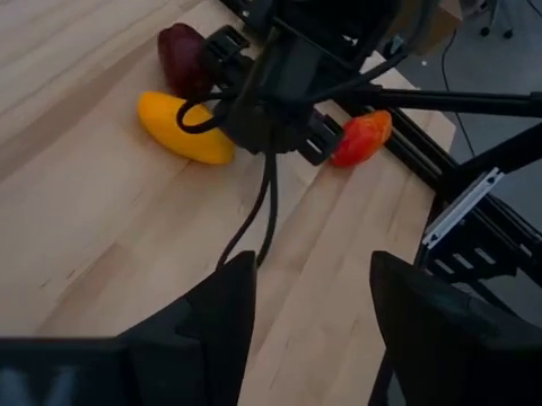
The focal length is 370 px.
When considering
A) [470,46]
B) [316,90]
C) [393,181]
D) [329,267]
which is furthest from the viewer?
[470,46]

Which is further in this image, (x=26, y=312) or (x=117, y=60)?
(x=117, y=60)

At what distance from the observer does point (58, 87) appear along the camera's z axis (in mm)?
394

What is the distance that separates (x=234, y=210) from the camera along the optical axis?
1.424 ft

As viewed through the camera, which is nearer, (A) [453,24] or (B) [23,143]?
(B) [23,143]

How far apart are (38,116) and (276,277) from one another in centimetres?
30.1

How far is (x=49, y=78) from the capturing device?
0.39 metres

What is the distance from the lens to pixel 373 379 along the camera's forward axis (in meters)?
0.44

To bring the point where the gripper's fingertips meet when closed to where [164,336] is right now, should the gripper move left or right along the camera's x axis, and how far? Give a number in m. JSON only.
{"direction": "left", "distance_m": 0.031}

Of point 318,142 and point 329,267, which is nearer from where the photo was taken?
point 318,142

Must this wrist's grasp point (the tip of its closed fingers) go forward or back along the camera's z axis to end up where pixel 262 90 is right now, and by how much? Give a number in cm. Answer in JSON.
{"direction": "forward", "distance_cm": 16.4}

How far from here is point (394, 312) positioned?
0.09 metres

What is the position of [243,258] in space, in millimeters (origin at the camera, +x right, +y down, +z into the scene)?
(-7, 15, 97)

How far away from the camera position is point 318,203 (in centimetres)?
49.4

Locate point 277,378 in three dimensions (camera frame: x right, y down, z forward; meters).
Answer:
(0.007, 0.187, 0.386)

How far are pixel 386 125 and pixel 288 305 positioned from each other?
29.5cm

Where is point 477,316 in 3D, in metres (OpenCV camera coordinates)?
(0.038, 0.021, 0.065)

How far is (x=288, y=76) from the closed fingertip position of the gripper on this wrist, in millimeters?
196

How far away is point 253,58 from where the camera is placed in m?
0.44

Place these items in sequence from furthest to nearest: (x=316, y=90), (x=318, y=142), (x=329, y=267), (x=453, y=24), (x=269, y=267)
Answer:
(x=453, y=24) → (x=329, y=267) → (x=269, y=267) → (x=318, y=142) → (x=316, y=90)

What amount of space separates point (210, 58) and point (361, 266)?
1.047 ft

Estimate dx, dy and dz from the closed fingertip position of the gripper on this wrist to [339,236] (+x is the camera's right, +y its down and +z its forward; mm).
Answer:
(78, 25, 381)

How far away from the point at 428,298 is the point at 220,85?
1.235ft

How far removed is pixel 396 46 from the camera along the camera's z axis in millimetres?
2129

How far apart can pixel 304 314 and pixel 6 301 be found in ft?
0.95

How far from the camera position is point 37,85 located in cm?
38.6

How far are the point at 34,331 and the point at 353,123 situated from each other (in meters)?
0.44
